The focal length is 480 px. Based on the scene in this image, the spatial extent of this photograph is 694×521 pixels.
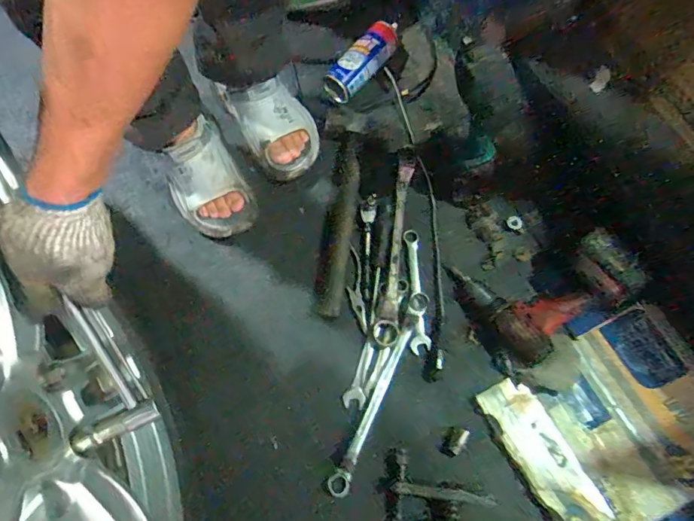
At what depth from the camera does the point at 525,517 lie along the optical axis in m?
0.709

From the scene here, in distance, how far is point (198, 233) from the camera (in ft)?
2.872

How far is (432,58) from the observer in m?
0.937

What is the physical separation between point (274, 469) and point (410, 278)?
14.78 inches

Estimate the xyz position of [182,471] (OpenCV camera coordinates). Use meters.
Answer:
(-0.236, 0.303, 0.691)

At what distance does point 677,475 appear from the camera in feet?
2.407

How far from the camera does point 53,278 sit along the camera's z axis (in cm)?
42.4

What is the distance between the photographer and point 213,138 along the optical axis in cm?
84.3

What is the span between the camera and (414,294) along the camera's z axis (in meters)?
0.828

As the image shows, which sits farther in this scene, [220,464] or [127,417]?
[220,464]

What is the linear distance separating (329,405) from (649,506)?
1.663 feet

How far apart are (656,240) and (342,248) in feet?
1.565

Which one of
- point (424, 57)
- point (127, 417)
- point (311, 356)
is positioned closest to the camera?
point (127, 417)

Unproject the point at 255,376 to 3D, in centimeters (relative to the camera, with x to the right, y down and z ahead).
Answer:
(-15.3, 19.3, 80.4)

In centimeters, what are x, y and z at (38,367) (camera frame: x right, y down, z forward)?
(-30.8, 10.7, 47.9)

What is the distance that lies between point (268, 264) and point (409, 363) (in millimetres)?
306

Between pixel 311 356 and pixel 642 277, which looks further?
pixel 311 356

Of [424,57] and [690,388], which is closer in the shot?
[690,388]

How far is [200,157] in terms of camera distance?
81.7 cm

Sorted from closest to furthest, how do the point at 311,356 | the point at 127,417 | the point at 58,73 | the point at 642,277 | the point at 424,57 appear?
the point at 58,73 < the point at 127,417 < the point at 642,277 < the point at 311,356 < the point at 424,57

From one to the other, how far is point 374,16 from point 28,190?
789 mm

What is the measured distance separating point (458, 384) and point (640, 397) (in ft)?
0.960

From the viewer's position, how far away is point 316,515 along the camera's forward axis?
711mm
